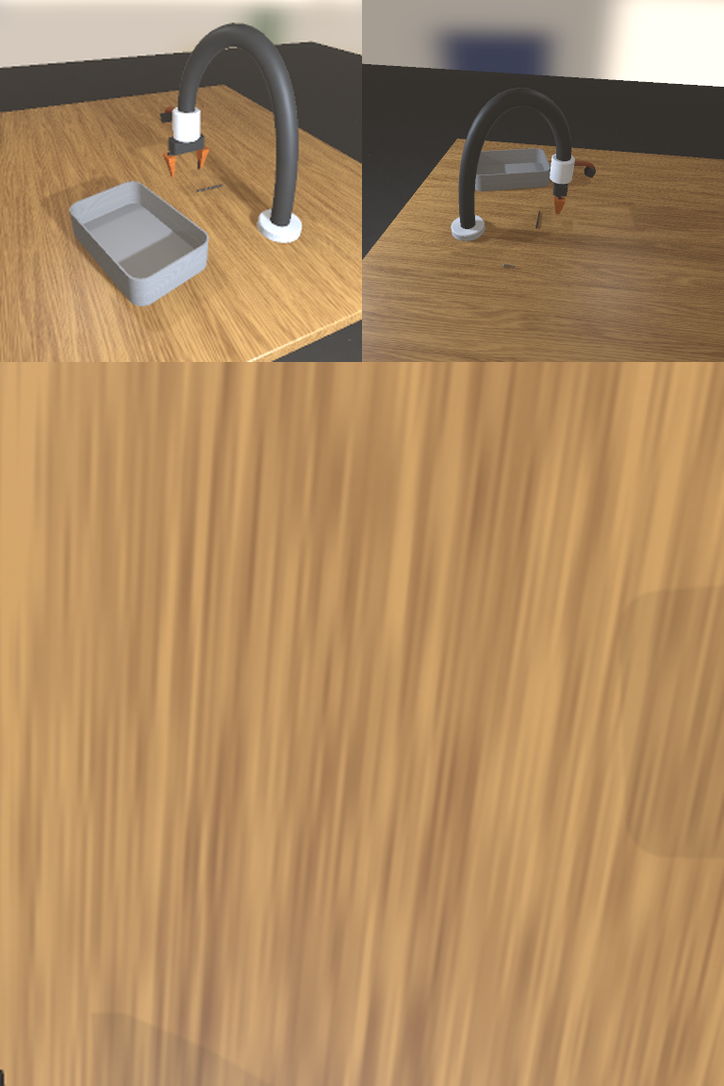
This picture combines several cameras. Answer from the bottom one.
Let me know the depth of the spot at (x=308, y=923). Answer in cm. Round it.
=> 15 cm
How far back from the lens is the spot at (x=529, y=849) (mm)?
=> 149 mm
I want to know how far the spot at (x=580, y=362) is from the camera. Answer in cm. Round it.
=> 13 cm
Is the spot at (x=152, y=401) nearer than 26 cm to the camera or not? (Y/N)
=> Y
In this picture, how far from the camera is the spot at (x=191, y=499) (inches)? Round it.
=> 5 in
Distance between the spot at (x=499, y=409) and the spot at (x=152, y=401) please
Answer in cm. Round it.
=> 4 cm
